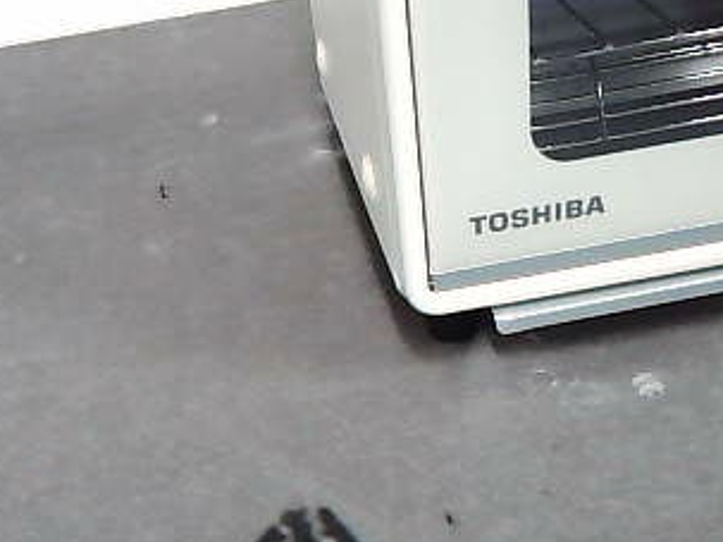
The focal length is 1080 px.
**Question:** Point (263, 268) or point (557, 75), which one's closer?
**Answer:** Looks like point (557, 75).

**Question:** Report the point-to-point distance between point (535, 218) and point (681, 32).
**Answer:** ~6.5 cm

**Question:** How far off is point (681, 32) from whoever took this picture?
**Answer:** Looks like 30.9 cm.

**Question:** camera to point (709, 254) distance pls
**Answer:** 34.2 cm.

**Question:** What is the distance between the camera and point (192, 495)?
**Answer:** Point (192, 495) sits about 31.5 cm away.

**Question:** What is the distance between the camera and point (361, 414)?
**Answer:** It's about 34.0 cm away.

